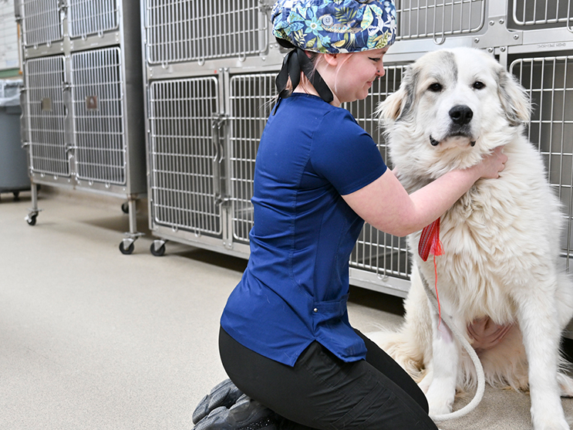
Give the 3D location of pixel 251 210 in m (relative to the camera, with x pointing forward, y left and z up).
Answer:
(3.30, 0.18, 0.02)

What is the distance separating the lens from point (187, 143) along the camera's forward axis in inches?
142

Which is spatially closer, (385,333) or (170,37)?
(385,333)

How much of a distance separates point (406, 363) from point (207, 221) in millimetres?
1736

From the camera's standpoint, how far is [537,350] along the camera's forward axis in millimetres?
1674

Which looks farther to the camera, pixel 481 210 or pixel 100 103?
pixel 100 103

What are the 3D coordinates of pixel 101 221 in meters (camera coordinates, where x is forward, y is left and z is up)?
(5.11, 1.50, -0.06)

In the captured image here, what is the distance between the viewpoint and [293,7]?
1296 mm

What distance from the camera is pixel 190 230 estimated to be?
11.9 ft

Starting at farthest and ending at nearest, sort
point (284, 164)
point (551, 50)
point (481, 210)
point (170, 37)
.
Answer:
point (170, 37) > point (551, 50) > point (481, 210) > point (284, 164)

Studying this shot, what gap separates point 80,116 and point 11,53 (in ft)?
10.2

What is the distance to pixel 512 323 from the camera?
186 centimetres

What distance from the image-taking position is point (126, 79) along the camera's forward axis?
3.89 m

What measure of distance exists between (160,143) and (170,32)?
2.10ft

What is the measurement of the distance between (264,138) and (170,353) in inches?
46.5

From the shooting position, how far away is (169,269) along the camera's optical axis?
3549mm

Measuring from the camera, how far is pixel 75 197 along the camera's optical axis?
6.20 m

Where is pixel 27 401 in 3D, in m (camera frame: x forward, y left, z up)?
(1.90, 0.78, -0.56)

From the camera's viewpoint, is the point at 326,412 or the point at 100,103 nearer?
the point at 326,412

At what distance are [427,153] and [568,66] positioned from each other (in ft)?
3.32

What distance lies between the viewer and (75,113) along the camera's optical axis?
4.39 m

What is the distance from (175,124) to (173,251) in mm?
838

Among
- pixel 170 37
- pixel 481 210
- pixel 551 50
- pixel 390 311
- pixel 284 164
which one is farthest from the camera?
pixel 170 37
